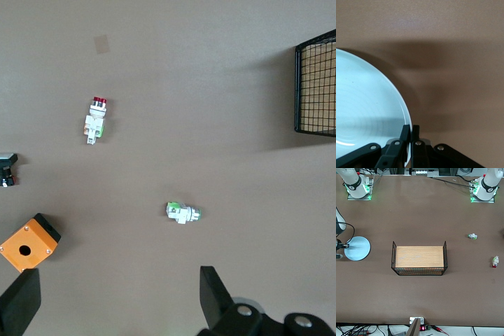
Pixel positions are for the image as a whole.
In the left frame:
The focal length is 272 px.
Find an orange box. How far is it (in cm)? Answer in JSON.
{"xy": [29, 242], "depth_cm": 48.9}
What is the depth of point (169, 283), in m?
0.586
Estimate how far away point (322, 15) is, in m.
0.471
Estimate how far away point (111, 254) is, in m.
0.568
